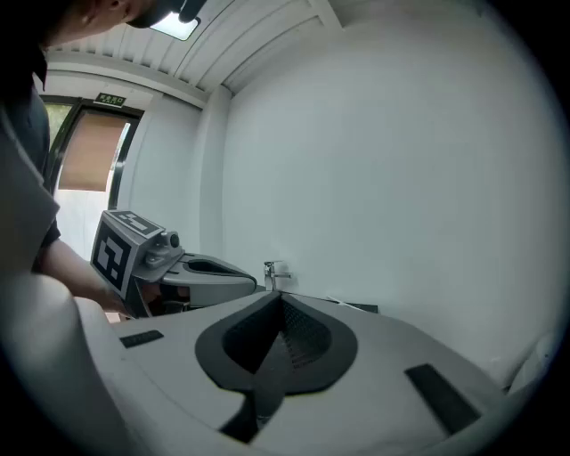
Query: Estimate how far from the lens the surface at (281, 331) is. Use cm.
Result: 9.4
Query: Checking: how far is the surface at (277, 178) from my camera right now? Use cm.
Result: 73.0
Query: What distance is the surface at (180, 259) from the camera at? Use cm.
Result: 14.9
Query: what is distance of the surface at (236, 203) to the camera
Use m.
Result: 0.943
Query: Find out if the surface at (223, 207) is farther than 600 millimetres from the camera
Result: yes
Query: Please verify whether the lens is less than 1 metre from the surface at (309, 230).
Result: yes
